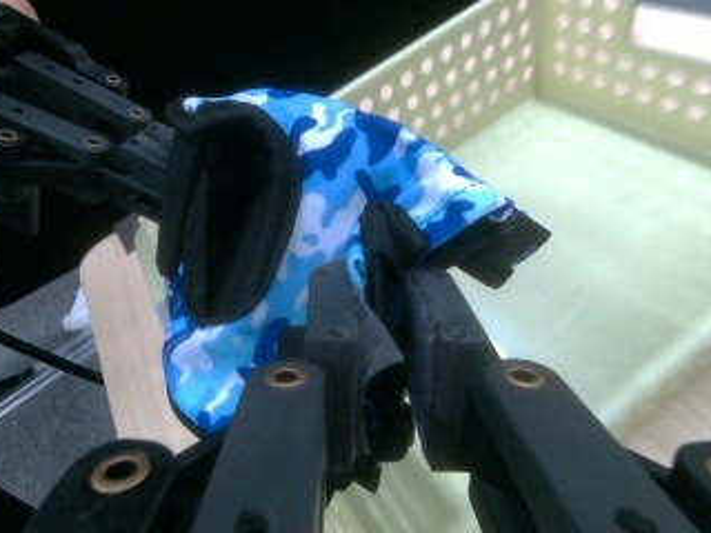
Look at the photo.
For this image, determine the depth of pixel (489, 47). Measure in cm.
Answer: The camera is 30.3 cm from pixel (489, 47).
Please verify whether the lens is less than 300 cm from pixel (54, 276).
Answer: yes
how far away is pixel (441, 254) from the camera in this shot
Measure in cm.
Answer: Estimated at 9.0 cm.
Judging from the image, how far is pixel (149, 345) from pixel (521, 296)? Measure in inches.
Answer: approx 8.9 in
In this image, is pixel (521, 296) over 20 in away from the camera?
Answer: no
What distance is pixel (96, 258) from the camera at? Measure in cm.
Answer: 37.9 cm from the camera.
